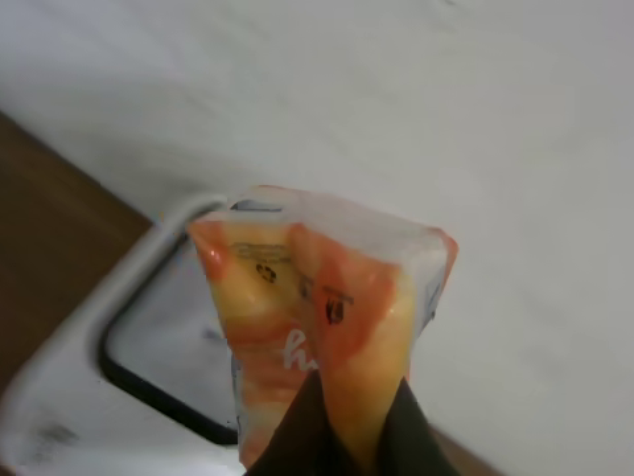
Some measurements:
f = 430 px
Prompt: what depth is the point at <538, 357> at
Give it in centimeters.
Response: Maybe 23.6 centimetres.

Prompt: What's the distance from my viewpoint to the point at <90, 364>? Give it in centimeters.
Response: About 15.8 centimetres.

Prompt: How far does the point at <222, 123> lie from the point of view of this shot? Give it in centimeters.
Response: Estimated at 22.9 centimetres.

Prompt: Compute the depth of the white rectangular scanner @ <57, 405> in camera coordinates. Give it in centimeters.
Response: 15.4 centimetres, roughly.

Prompt: the depth at the point at <588, 263>? Give it in centimeters.
Response: Estimated at 19.5 centimetres.

Prompt: What distance is the point at <118, 365> from the camera at? Give it in centimeters.
Response: 16.0 centimetres or so.

Prompt: Quick check: how far is the point at <90, 364> from the white rectangular scanner @ <57, 405>? Give it in centimeters.
Response: 1.6 centimetres or so.

Prompt: how far away is the point at <185, 431> from the camera in this shot
Give it in centimeters.
Response: That's 15.8 centimetres.

